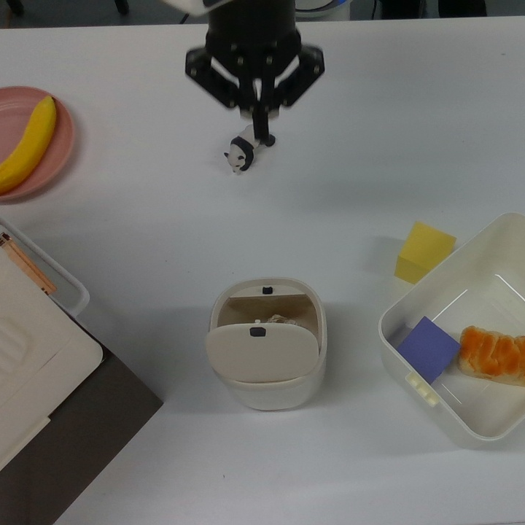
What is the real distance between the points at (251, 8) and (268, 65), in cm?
7.0
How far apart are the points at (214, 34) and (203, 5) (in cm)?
8.2
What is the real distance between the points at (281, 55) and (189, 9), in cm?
13.1
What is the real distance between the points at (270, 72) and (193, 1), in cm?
13.5
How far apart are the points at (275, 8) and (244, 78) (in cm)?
8.6
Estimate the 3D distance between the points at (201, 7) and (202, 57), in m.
0.12
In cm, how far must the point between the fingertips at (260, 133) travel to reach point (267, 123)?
2.1
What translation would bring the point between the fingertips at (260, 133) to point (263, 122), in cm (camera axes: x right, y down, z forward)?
0.7, -0.5, -2.5
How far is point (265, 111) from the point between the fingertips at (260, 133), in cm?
4.1
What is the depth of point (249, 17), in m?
0.52
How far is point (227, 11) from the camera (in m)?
0.52
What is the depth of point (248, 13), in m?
0.51
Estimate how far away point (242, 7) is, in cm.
51.0
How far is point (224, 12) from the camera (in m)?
0.52
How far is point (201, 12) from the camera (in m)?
0.47
